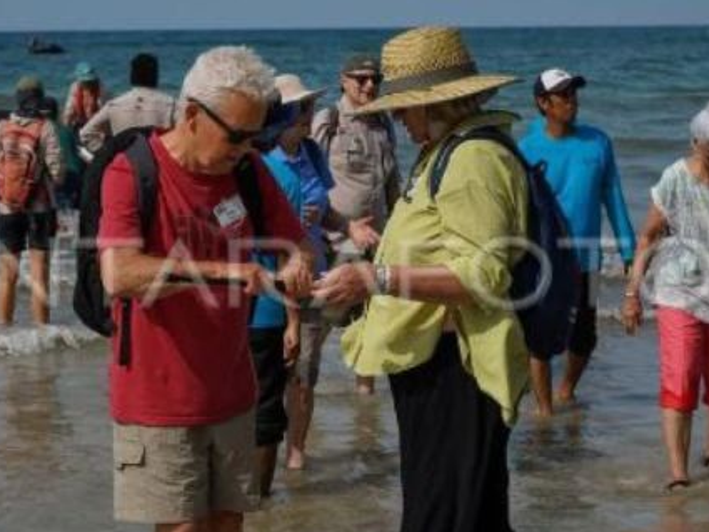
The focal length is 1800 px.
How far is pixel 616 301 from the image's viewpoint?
514 inches

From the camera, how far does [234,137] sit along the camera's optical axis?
458cm

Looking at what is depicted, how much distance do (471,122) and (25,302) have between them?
8942 millimetres

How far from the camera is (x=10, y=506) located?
7234 mm

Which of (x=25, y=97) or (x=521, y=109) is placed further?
(x=521, y=109)

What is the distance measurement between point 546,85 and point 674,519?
7.81ft

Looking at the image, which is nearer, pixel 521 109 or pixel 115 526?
pixel 115 526

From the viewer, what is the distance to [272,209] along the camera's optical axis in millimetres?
4883

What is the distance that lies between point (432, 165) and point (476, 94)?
207 millimetres

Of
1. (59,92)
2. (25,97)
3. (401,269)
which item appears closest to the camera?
(401,269)

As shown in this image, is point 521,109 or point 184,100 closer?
point 184,100

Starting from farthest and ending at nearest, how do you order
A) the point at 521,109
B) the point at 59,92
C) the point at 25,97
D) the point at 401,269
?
1. the point at 59,92
2. the point at 521,109
3. the point at 25,97
4. the point at 401,269

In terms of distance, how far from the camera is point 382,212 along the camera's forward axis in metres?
8.28

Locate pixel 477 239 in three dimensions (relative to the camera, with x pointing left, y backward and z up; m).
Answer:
(-0.29, -4.25, 0.06)

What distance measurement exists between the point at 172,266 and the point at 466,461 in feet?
2.89

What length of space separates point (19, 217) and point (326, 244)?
4538 millimetres

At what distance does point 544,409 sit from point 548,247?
15.3 ft

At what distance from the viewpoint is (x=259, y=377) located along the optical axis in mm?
6670

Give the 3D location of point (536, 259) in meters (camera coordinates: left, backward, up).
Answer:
(-0.44, -4.37, 0.02)

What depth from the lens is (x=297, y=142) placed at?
6987 mm

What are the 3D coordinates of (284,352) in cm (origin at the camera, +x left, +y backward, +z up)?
(26, -672, -32)

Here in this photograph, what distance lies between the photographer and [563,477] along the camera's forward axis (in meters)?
7.66

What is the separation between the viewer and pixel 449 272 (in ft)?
13.9
